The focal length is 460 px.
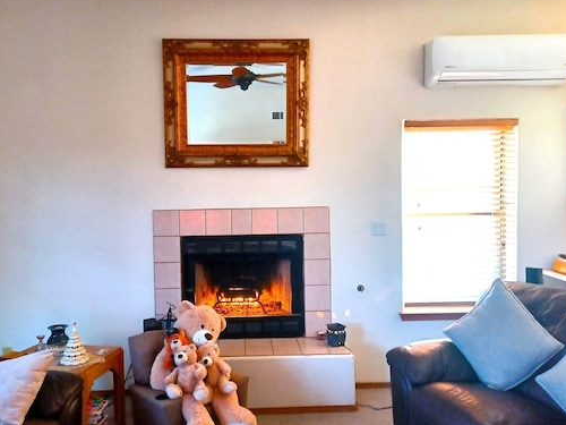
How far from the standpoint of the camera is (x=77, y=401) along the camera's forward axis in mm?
2145

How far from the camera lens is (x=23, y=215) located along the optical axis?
10.2 feet

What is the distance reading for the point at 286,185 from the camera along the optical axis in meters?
3.26

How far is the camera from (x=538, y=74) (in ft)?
10.5

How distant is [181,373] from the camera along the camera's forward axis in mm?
2340

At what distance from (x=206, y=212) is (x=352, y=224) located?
1.05 meters

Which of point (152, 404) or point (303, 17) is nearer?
point (152, 404)

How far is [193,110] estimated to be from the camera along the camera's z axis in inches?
124

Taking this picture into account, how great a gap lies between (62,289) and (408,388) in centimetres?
234

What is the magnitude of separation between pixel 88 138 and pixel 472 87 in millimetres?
2721

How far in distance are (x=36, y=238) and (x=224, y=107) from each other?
161 cm

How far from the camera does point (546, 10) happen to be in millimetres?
3342

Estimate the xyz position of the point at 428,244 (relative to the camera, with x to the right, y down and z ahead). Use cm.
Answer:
(108, 24, 349)

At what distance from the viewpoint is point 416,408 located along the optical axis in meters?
2.36

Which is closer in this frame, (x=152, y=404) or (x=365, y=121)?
(x=152, y=404)

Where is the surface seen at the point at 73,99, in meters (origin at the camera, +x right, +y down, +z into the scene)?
(-1.45, -0.78, 3.07)

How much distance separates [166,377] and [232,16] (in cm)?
237

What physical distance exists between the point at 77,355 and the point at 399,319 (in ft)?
7.11

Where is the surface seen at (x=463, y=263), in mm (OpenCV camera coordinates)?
(1339, 379, 3513)

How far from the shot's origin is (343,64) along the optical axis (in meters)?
3.24

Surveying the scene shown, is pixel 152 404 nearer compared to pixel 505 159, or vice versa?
pixel 152 404
